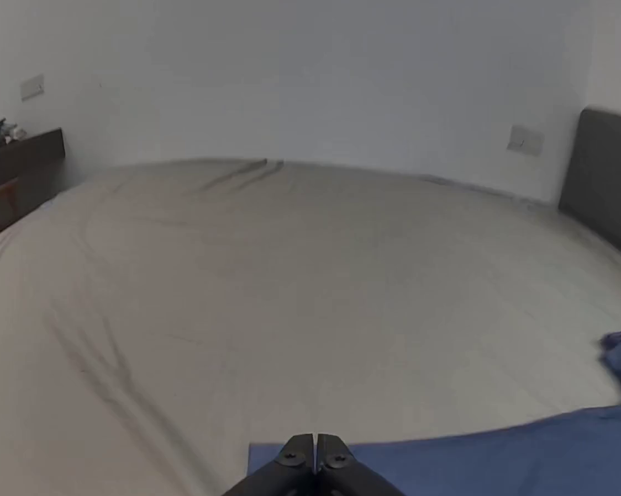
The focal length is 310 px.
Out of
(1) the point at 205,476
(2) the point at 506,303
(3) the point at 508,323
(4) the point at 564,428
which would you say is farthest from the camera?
(2) the point at 506,303

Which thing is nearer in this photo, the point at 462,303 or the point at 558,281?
the point at 462,303

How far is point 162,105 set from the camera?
1.07 metres

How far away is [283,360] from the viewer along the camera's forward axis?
31.0 centimetres

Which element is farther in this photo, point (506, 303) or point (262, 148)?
point (262, 148)

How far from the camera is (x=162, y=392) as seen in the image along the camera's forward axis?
25.9 cm

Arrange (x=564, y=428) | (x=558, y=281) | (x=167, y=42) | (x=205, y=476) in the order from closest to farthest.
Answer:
(x=205, y=476), (x=564, y=428), (x=558, y=281), (x=167, y=42)

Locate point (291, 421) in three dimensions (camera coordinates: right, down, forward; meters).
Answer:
(-0.017, 0.149, 0.243)

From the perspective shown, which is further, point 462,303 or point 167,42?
point 167,42

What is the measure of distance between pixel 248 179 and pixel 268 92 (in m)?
0.37

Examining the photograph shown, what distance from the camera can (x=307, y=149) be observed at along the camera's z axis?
114.5 centimetres

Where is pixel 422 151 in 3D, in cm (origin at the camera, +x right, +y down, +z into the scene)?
(41.8, -37.8, 112.6)

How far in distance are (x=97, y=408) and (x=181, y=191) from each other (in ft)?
2.27

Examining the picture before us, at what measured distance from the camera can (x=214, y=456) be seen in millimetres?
206

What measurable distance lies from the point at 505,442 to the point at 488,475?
0.04 meters

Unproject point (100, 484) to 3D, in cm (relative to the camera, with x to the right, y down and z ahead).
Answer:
(-17.3, 18.1, 16.4)

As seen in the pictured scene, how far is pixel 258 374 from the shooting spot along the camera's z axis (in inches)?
11.40

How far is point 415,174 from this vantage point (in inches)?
45.89

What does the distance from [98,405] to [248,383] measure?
0.16 m

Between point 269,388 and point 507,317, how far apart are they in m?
0.35

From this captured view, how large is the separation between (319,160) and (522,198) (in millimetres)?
876

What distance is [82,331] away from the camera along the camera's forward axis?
32.3cm

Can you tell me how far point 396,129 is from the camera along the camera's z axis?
109.8cm
